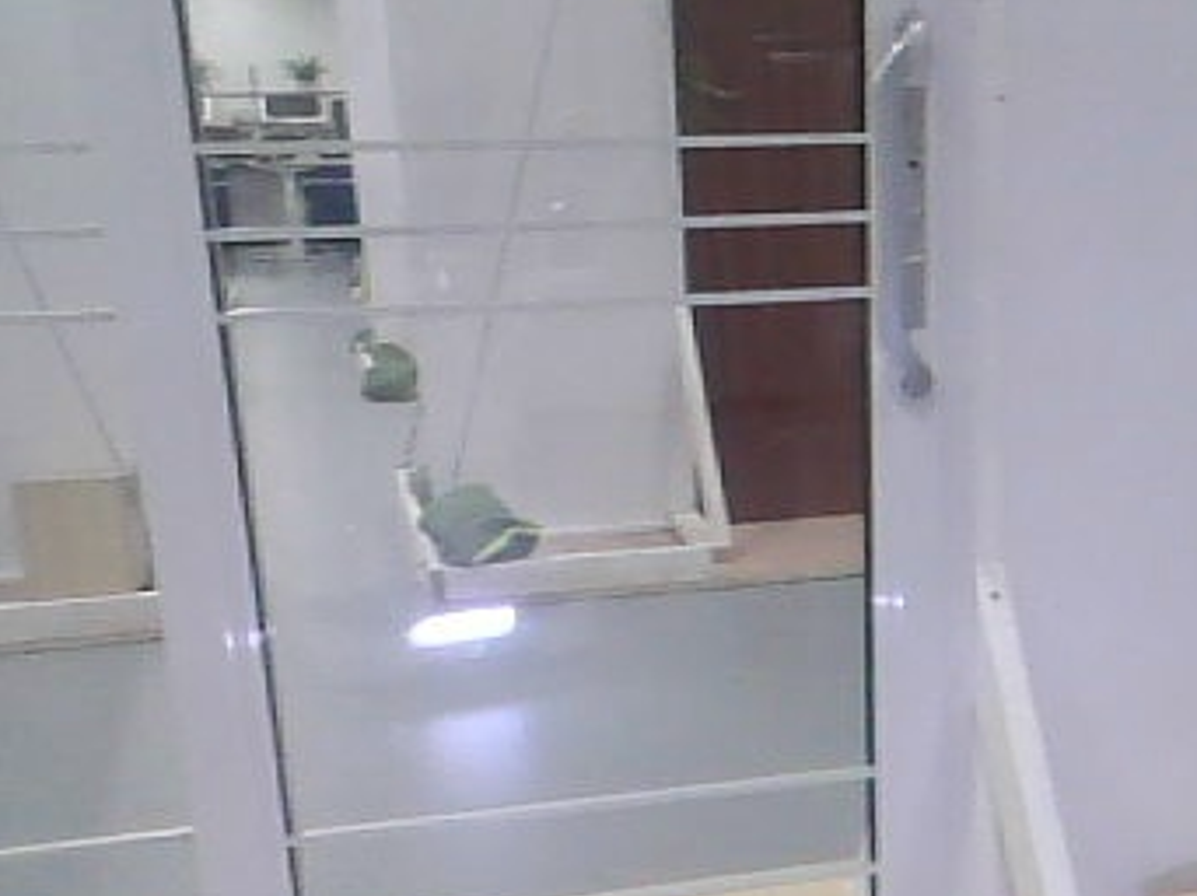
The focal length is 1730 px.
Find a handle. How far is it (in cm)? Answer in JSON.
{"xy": [901, 75], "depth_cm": 146.7}
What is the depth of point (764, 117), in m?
1.473
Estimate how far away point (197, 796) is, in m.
1.494
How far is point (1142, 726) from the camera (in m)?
1.737
